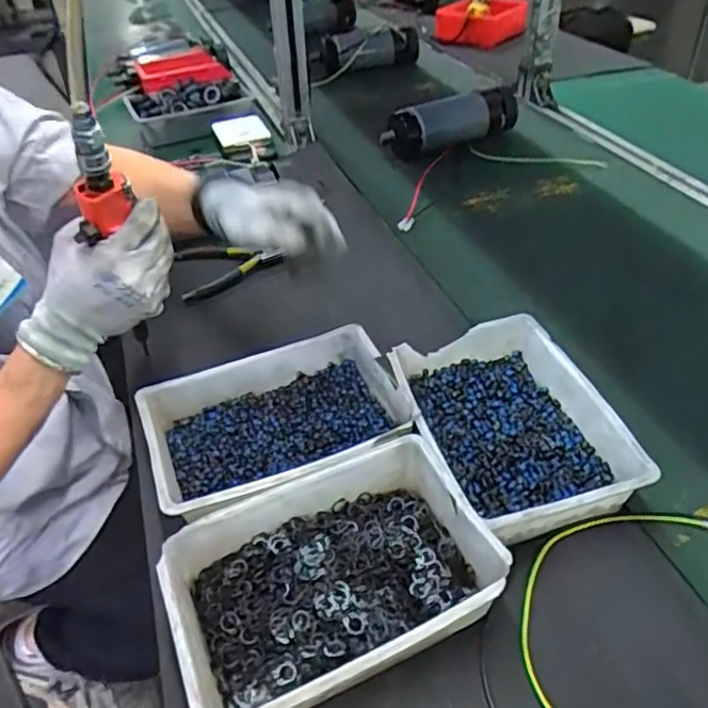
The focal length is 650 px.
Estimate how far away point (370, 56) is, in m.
1.323
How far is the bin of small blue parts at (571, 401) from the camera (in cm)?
52.7
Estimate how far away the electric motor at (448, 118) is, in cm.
104.8
